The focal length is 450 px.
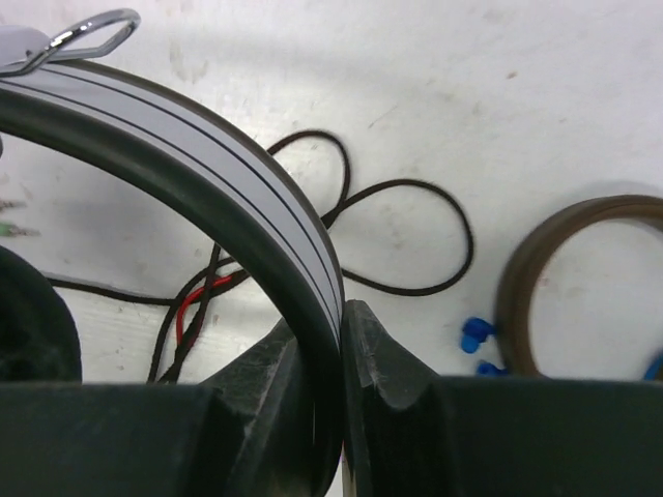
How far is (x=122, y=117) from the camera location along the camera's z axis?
0.277 ft

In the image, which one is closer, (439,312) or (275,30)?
(275,30)

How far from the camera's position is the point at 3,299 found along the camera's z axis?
15.4 centimetres

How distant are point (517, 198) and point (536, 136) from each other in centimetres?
4.0

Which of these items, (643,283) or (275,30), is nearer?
(275,30)

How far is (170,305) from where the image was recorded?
0.927 ft

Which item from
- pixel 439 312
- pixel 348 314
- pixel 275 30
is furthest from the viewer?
pixel 439 312

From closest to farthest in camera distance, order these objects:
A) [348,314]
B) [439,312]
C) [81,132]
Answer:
[81,132], [348,314], [439,312]

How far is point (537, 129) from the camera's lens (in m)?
0.276

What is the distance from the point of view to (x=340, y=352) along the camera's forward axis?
10.1 centimetres

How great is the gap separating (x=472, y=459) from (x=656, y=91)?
33.3 cm

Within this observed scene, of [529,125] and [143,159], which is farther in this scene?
[529,125]

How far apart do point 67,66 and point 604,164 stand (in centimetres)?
29.5

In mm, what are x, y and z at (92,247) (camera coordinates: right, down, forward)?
(-147, 0, 277)

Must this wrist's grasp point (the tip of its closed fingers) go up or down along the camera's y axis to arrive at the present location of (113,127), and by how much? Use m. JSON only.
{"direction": "up", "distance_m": 0.039}

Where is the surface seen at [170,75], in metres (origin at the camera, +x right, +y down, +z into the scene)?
(-0.095, -0.103, 0.266)

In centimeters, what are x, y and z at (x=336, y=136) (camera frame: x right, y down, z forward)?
(0.3, -6.8, 27.3)

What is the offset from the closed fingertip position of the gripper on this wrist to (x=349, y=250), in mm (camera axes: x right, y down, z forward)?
(13, -17, 132)

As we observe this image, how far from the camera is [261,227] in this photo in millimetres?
89

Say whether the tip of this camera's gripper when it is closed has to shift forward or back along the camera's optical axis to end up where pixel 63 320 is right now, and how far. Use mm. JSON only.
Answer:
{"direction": "forward", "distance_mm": 23}

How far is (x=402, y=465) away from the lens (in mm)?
44

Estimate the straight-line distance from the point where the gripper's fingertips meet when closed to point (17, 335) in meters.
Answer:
0.111

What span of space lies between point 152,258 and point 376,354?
0.223 metres

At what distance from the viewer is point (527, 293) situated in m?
0.256

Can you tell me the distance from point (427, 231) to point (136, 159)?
22.4 cm

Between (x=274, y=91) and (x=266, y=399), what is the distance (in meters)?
0.236

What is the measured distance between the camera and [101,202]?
27.4 cm
